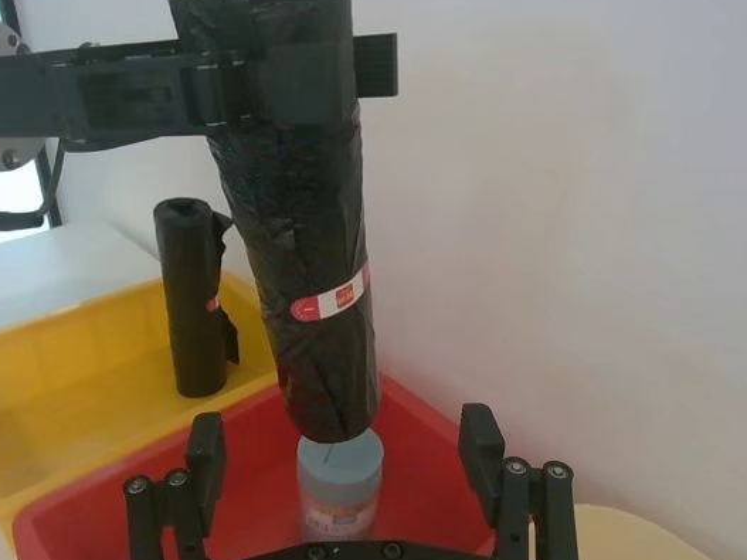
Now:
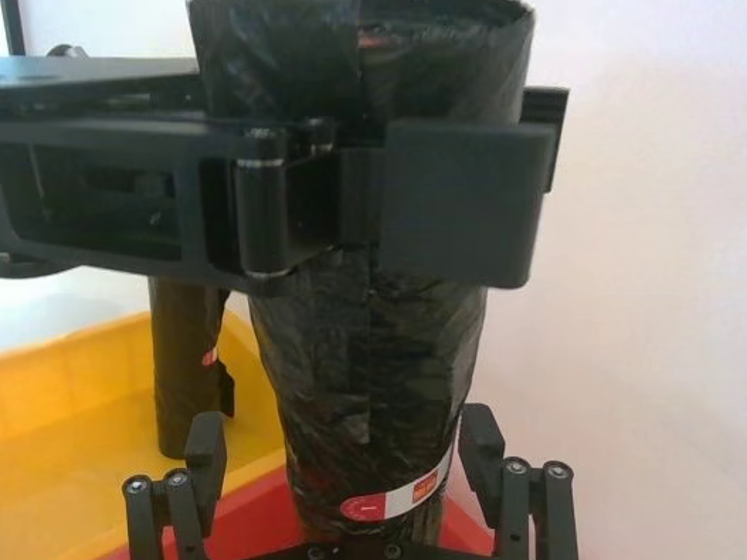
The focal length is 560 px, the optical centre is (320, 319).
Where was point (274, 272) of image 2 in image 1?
[219, 122]
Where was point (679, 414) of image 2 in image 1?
[580, 297]
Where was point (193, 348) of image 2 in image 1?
[198, 295]
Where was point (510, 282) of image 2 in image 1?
[332, 123]
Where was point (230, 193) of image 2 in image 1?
[191, 89]
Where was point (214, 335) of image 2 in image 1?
[215, 284]
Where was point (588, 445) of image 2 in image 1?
[521, 338]
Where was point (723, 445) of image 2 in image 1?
[612, 315]
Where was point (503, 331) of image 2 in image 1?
[448, 254]
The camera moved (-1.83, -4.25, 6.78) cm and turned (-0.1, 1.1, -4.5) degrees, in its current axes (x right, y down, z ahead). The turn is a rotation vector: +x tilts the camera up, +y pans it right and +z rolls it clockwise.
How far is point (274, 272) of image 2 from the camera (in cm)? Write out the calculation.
In image 1: (219, 122)
Lens distortion: small
Corrected for the turn = (219, 122) rotated by (0.1, -1.1, 4.5) degrees = (224, 112)
Disparity in y = 112 - 272 = -160 px
Pixels from centre = 112 - 319 = -207 px
Depth = (focal length × move down - pixels from centre × move ahead) / disparity = (560 × (-4.25) - (-207) × 6.78) / (-160) = (-2380 - (-1403.46)) / (-160) = -976.54 / (-160) = 6.1 cm
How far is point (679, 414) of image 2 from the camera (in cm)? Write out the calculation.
In image 1: (580, 297)
Lens distortion: small
Corrected for the turn = (580, 297) rotated by (0.1, -1.1, 4.5) degrees = (568, 316)
Disparity in x = 568 - 679 = -111 px
Pixels from centre = 568 - 320 = 248 px
Depth = (focal length × move right - pixels from centre × move ahead) / disparity = (560 × (-1.83) - 248 × 6.78) / (-111) = (-1024.8 - 1681.44) / (-111) = -2706.24 / (-111) = 24.4 cm
